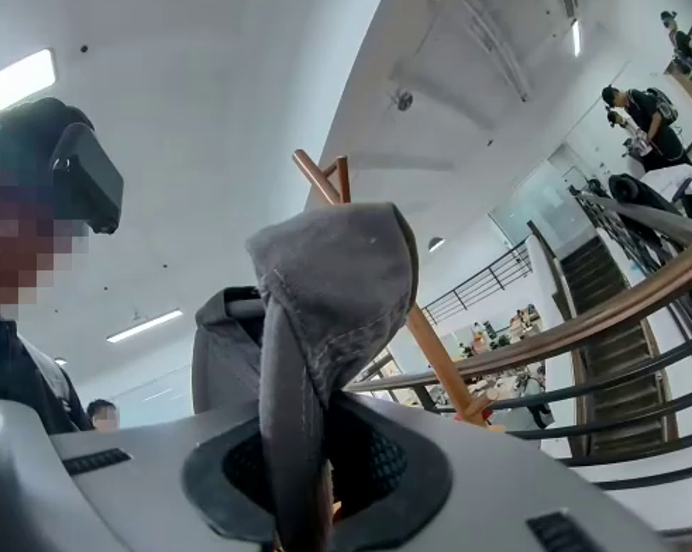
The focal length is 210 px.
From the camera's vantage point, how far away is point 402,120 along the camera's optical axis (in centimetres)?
161.4

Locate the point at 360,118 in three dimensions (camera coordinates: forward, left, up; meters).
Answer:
(1.317, -0.117, 1.091)

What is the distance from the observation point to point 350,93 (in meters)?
0.99

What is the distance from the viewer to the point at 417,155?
2.21 metres

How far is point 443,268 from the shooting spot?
5.90 metres

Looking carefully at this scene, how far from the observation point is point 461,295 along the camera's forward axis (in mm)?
5635

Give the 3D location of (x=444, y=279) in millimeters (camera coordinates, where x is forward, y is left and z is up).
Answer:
(5933, -2842, -78)

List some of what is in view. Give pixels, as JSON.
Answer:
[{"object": "coat rack", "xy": [440, 348]}, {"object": "cap", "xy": [337, 287]}]

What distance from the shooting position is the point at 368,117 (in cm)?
136.8

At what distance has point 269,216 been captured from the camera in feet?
8.00

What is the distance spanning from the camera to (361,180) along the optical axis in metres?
2.12
